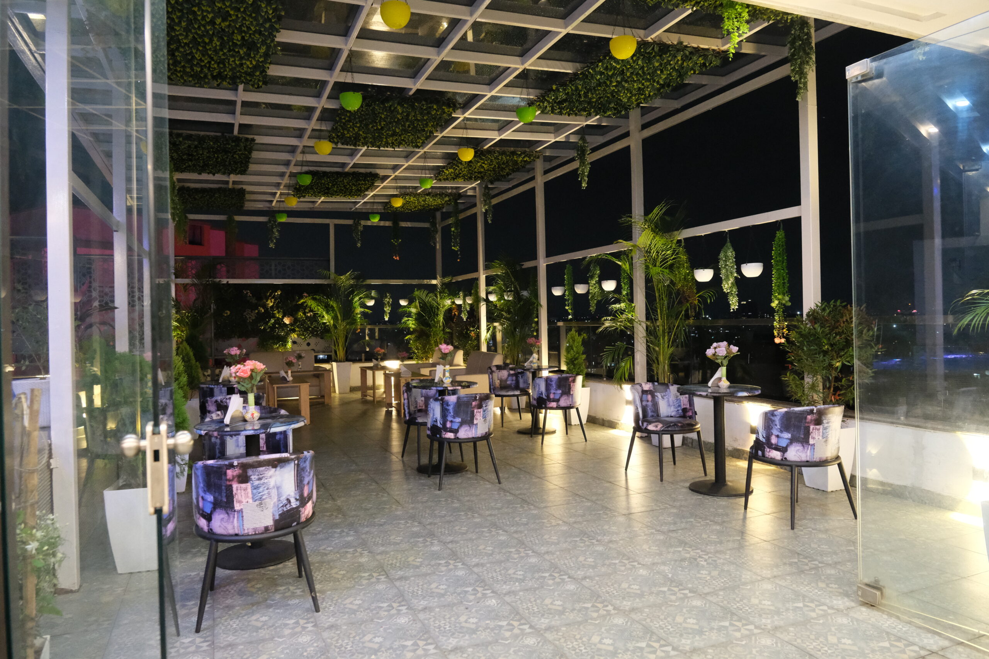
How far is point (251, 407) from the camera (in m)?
3.486
